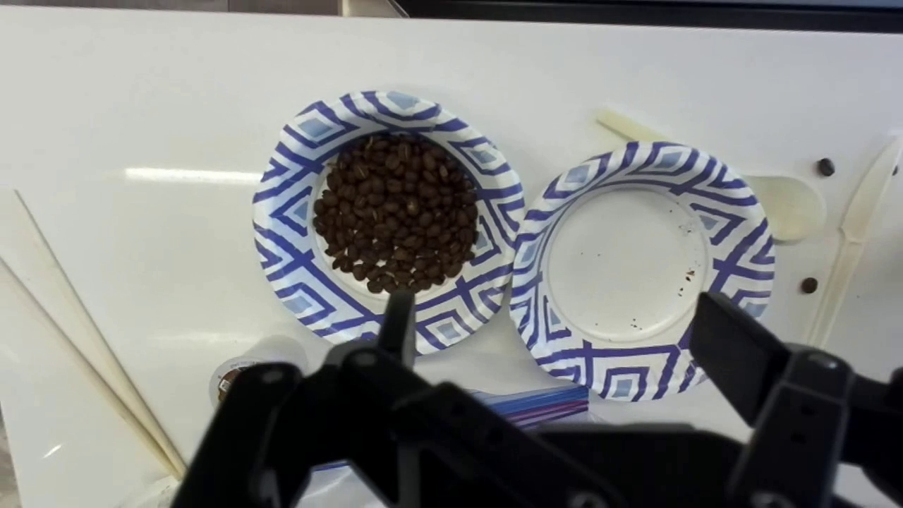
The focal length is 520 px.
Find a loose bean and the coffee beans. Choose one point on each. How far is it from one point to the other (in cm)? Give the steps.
Loose bean: at (808, 286), depth ≈ 32.1 cm
Coffee beans: at (398, 212), depth ≈ 30.3 cm
Difference across the image ≈ 25.6 cm
Depth difference = 32.1 - 30.3 = 1.8 cm
Total distance = sqrt(difference across the image^2 + depth difference^2) = sqrt(25.6^2 + 1.8^2) = 25.7 cm
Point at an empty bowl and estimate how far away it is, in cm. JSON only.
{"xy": [628, 268], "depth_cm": 32.3}
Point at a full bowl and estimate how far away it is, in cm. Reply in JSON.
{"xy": [282, 219], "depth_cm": 28.9}
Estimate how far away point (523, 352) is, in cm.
34.0
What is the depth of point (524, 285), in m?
0.287
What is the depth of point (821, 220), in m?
0.305
